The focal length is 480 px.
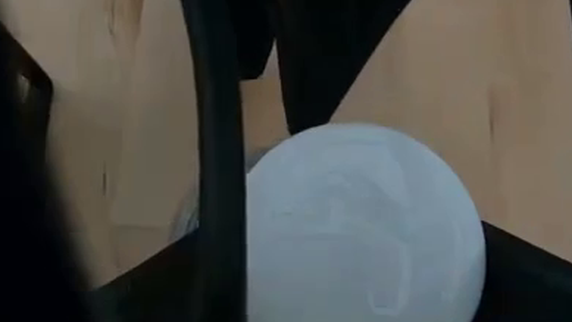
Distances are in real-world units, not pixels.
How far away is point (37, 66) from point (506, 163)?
235 mm

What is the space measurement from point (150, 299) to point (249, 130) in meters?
0.172

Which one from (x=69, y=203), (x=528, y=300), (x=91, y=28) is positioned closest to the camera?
(x=528, y=300)

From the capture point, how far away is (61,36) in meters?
0.239

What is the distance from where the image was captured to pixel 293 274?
0.277ft

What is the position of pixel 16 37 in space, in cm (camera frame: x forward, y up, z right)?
(23.6, 6.0, -13.1)

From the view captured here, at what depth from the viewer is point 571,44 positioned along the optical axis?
26.6 centimetres

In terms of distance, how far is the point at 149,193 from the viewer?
8.79 inches

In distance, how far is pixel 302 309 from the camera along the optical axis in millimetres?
83

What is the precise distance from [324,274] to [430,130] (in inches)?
7.01

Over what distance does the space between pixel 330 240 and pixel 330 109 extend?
7.6 cm

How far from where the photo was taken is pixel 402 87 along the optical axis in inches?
9.81

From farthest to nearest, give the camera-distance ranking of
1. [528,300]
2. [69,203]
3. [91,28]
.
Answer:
[91,28] → [69,203] → [528,300]

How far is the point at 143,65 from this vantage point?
0.784 feet

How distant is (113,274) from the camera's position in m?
0.213

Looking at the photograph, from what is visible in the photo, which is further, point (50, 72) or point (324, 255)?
point (50, 72)

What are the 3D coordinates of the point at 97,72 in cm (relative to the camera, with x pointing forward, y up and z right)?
(23.6, 4.3, -9.1)

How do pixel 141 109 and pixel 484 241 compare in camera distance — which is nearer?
pixel 484 241

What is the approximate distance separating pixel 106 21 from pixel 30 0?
1.53 inches

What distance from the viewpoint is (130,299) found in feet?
0.220

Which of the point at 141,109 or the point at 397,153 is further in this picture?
the point at 141,109

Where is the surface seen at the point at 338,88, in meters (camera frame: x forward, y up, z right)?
(0.149, 0.023, 0.017)
